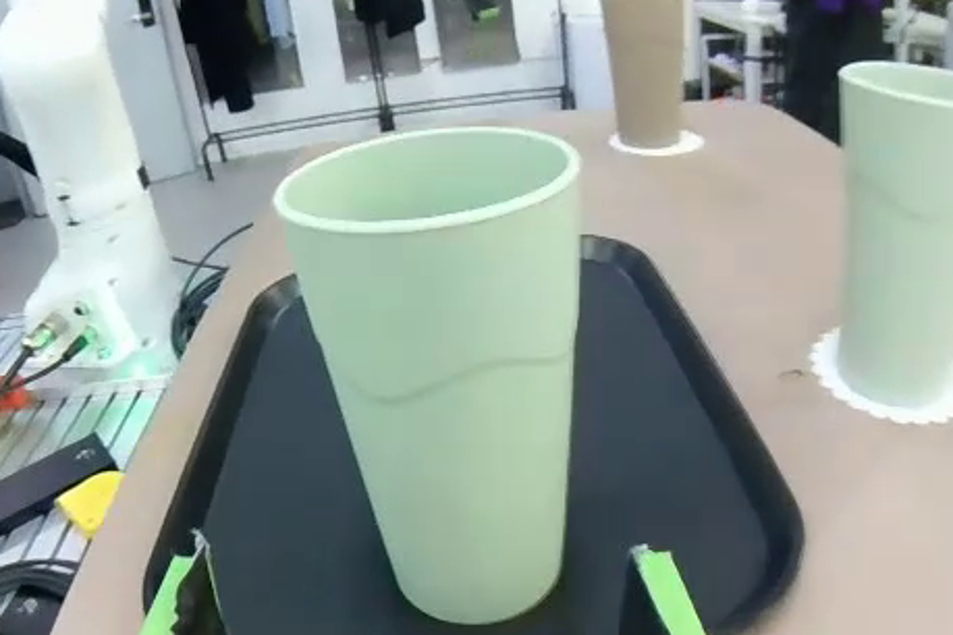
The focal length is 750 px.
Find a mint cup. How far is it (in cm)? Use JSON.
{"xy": [432, 239], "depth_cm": 17.3}
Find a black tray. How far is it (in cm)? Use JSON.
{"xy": [673, 472], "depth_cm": 31.4}
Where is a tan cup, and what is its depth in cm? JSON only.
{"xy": [644, 19], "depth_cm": 63.5}
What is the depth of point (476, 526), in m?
0.234
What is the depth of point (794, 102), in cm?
199.5
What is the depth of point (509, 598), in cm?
25.7
